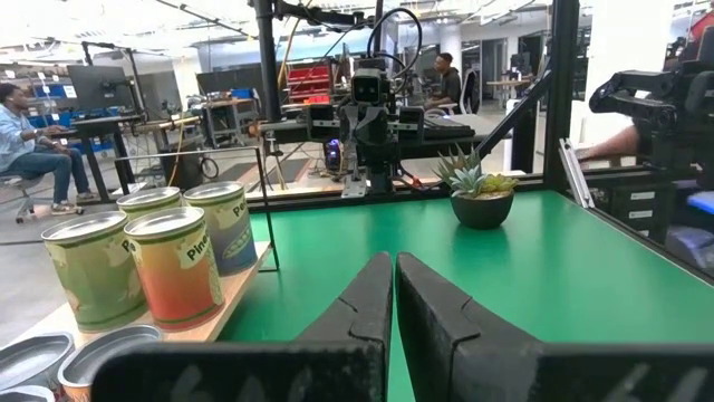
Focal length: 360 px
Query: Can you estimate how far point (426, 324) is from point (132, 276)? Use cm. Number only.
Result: 34.9
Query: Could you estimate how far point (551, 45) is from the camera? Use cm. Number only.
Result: 66.5
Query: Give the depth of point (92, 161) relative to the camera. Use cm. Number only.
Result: 376.8
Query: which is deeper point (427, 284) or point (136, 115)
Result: point (136, 115)
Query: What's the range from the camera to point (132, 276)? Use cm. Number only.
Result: 33.4
